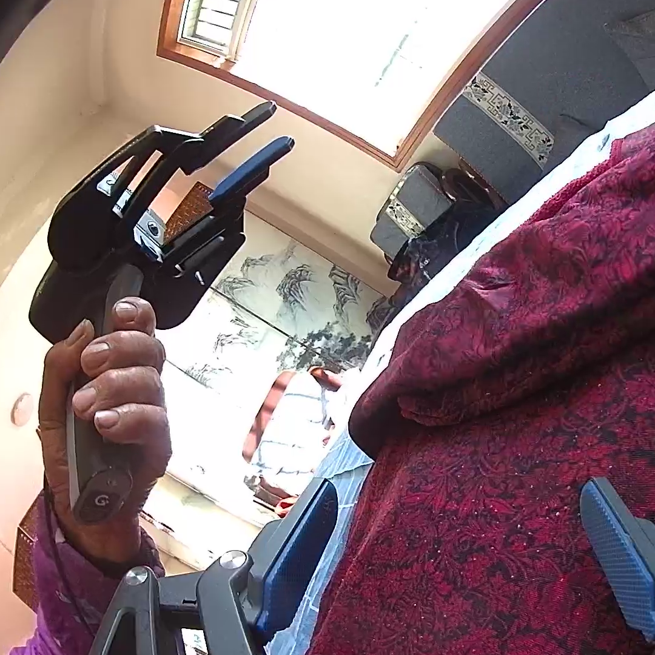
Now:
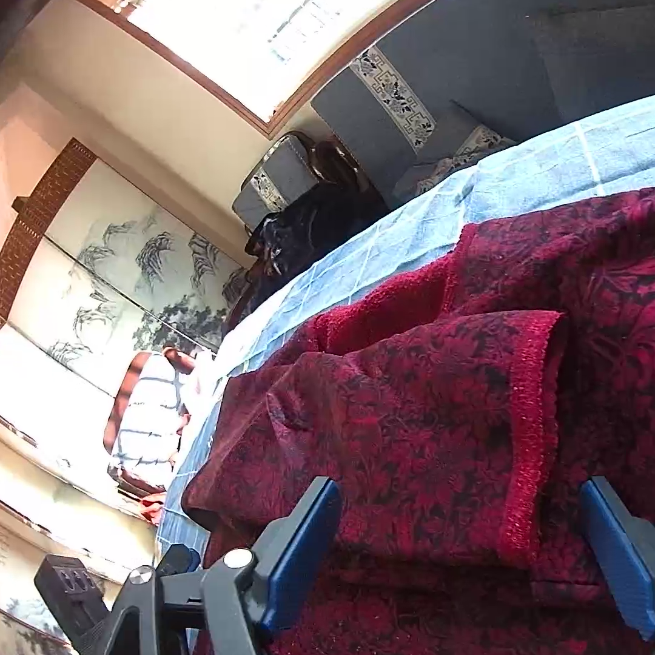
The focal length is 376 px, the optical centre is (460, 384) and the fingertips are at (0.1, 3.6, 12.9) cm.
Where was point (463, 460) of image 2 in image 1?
out of view
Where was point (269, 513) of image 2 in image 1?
[471, 357]
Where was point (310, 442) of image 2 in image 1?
[513, 288]
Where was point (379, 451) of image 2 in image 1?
[590, 235]
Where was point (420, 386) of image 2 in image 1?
[614, 190]
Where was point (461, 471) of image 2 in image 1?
out of view
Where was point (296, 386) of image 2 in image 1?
[493, 262]
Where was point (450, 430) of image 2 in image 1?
[645, 199]
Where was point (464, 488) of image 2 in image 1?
out of view
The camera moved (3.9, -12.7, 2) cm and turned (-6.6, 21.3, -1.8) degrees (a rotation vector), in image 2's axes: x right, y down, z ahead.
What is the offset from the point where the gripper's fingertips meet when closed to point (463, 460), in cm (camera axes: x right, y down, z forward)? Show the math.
In image 1: out of view, so can't triangulate
Depth ~ 13.5 cm
Right of the camera = (x - centre x) * depth / focal length = (463 - 460) * 13.5 / 376 = 0.1 cm
Down from the camera = (y - centre y) * depth / focal length = (460 - 384) * 13.5 / 376 = 2.7 cm
Offset = (right, down, depth) - fingertips = (0.1, 2.7, 13.5) - (0.1, 3.6, 12.9) = (0.0, -0.9, 0.6) cm
Would the fingertips close on that exact spot? maybe
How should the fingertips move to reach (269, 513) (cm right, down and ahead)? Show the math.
In image 1: (471, 357)
Lens distortion: too large to triangulate
Depth ~ 19.7 cm
Right of the camera ~ -11.6 cm
Down from the camera ~ 7.8 cm
Offset = (right, down, depth) - fingertips = (-11.6, 7.8, 19.7) - (0.1, 3.6, 12.9) = (-11.7, 4.2, 6.8) cm
Would the fingertips close on that exact spot? no
